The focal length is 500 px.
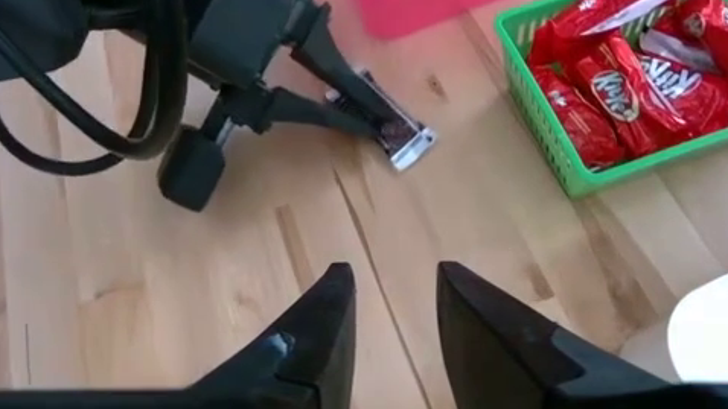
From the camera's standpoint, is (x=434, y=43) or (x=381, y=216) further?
(x=434, y=43)

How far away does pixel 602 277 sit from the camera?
0.270m

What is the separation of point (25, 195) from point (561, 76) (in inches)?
14.04

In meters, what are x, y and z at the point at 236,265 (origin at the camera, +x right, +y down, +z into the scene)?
(-0.077, 0.037, 0.298)

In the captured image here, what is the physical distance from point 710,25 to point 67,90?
0.417 m

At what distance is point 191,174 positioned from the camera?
258mm

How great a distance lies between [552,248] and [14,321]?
32.5 centimetres

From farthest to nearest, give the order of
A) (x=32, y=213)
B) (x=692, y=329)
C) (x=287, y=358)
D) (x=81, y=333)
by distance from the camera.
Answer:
1. (x=32, y=213)
2. (x=81, y=333)
3. (x=692, y=329)
4. (x=287, y=358)

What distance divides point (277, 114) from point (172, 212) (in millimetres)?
103

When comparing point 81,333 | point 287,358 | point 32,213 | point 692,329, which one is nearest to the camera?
point 287,358

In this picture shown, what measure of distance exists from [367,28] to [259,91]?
0.117m

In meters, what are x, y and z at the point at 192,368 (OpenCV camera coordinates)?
(-0.096, 0.092, 0.277)

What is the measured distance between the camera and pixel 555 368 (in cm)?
6.2

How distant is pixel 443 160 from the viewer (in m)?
0.309

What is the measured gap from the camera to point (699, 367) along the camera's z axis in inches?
9.58

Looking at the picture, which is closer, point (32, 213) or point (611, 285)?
point (611, 285)

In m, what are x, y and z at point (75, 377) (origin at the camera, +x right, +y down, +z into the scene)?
(-0.167, 0.100, 0.282)

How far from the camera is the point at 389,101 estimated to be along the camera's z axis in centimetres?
31.7

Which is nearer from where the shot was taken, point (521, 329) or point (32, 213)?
point (521, 329)

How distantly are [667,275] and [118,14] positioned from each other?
12.18 inches

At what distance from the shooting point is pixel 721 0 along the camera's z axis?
0.896 feet

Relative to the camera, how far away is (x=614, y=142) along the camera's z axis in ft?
0.887

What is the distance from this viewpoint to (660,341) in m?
0.200
